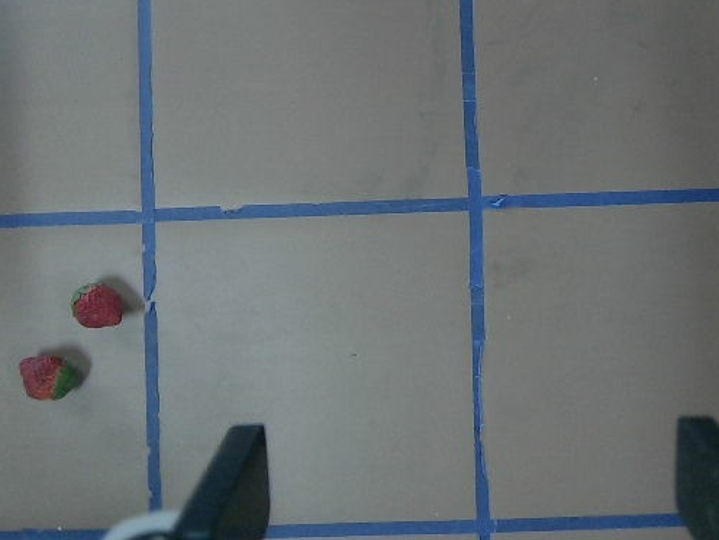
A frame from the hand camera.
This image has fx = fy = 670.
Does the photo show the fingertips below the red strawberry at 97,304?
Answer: Yes.
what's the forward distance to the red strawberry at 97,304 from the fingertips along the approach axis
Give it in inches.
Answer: Around 12.0 in forward.
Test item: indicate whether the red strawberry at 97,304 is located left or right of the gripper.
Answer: The red strawberry at 97,304? left.
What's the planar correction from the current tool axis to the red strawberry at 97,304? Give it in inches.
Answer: It's 9.4 in left and 2.0 in down in the gripper's frame.
